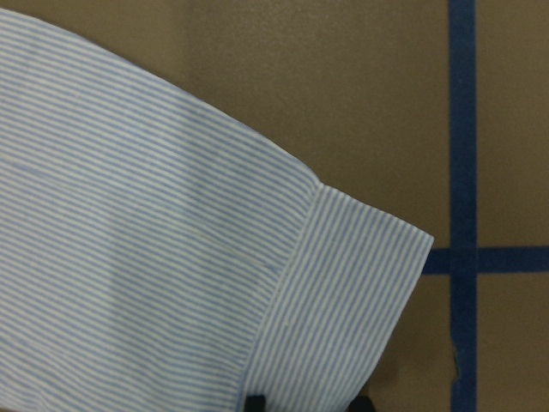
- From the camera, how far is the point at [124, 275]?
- 15 cm
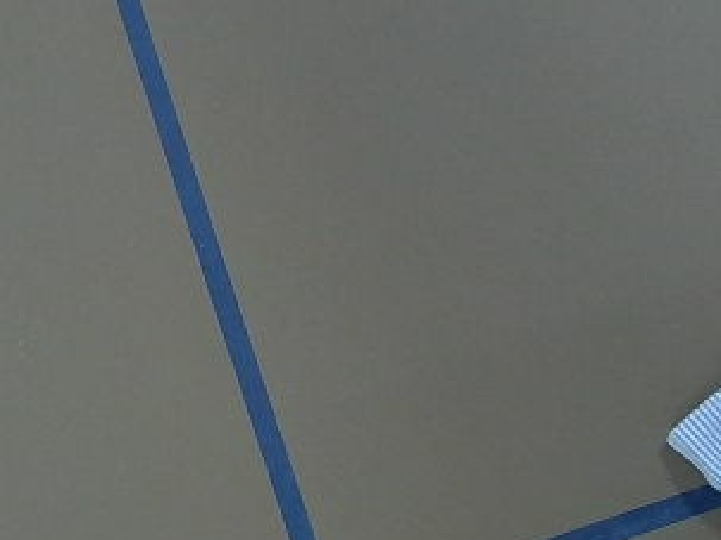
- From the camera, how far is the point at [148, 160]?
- 47 cm
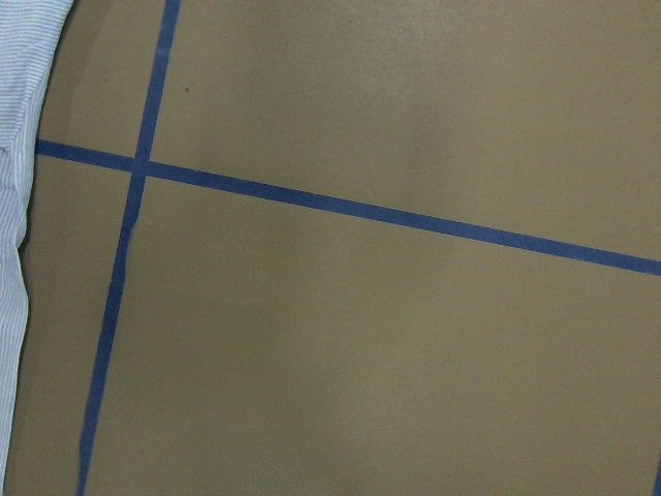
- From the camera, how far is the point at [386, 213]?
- 33 cm
